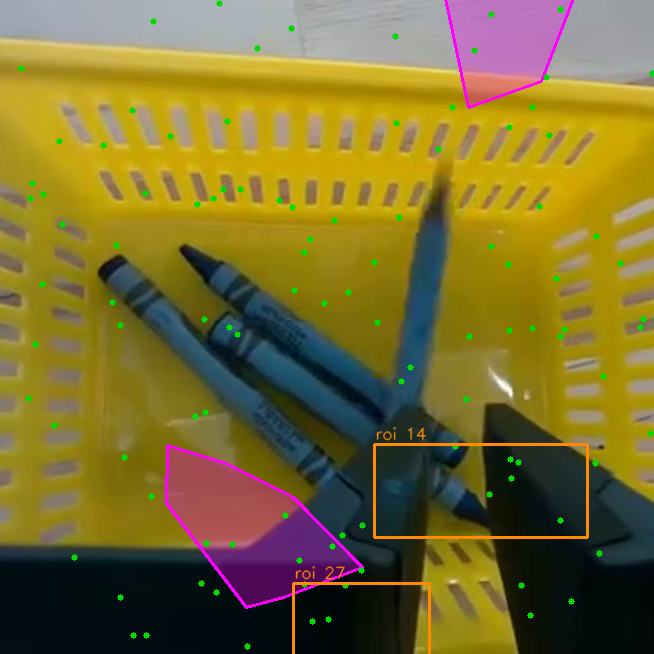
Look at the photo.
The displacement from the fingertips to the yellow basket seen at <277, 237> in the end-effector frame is 5 cm left, 2 cm up and 7 cm forward.
